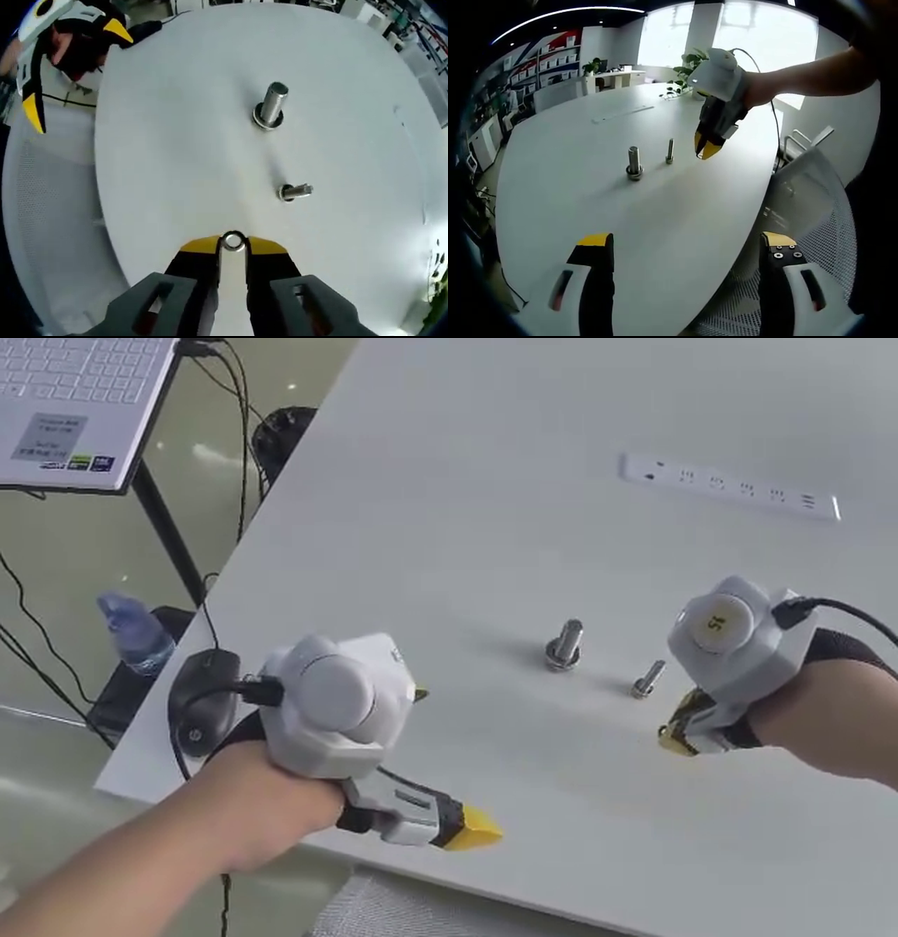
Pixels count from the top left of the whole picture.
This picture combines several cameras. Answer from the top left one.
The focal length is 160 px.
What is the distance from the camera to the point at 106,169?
7.51 inches

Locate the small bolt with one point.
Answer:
(294, 192)

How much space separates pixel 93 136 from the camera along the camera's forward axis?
20.8 cm

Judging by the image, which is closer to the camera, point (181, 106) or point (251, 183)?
point (251, 183)

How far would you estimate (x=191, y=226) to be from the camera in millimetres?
172

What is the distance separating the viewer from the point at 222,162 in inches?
7.33

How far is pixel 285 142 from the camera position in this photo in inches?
7.43

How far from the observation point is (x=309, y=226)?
6.55 inches

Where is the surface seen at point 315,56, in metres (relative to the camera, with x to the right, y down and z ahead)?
(0.174, -0.216, 0.225)

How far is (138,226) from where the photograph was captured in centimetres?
17.3

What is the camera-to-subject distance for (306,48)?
0.230 meters

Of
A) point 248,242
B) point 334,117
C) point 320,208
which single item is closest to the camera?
point 248,242

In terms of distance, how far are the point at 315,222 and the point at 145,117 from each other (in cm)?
26.1

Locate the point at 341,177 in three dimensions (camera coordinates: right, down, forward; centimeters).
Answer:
(15.5, 1.2, 17.6)

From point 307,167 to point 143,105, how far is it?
0.791 feet

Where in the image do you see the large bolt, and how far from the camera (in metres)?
[270,106], 0.149 metres

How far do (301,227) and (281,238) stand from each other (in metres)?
0.028

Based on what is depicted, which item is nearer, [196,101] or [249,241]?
[249,241]

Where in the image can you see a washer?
(234, 243)

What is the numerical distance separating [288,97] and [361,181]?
161 millimetres
